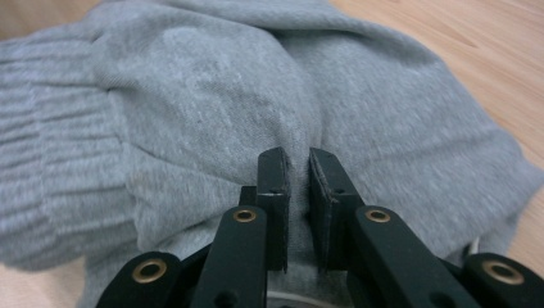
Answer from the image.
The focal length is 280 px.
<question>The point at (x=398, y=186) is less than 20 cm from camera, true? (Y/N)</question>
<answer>Y.</answer>
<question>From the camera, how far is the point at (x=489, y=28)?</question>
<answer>22.0 cm.</answer>
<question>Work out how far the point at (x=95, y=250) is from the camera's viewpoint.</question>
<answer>9.4 cm.</answer>
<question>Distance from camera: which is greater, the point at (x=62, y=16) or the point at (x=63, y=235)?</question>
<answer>The point at (x=62, y=16).</answer>
